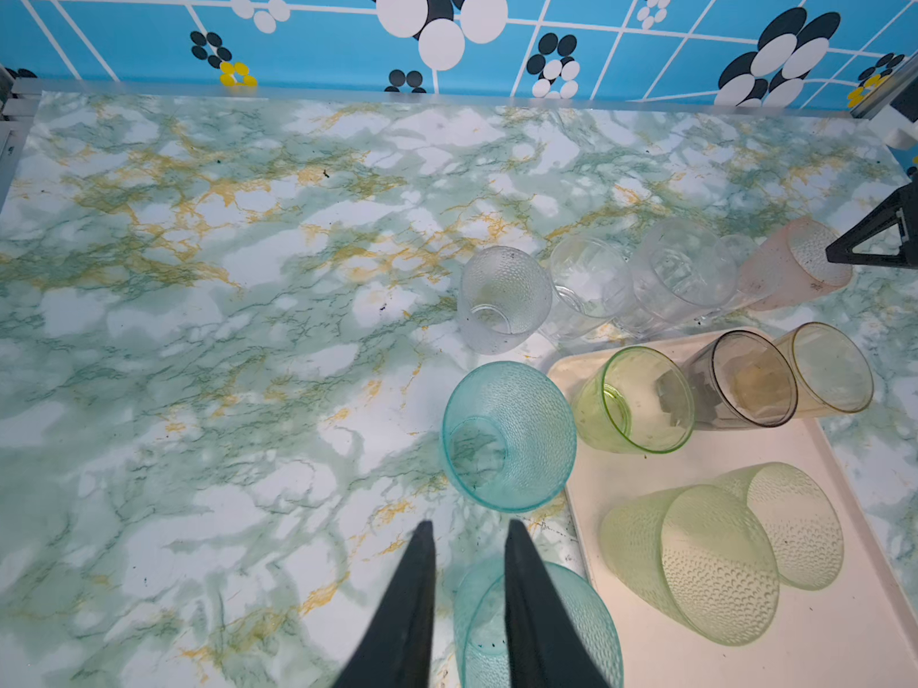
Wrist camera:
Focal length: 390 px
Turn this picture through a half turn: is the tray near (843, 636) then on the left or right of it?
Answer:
Left.
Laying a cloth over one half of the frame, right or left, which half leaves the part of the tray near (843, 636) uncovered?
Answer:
Left.
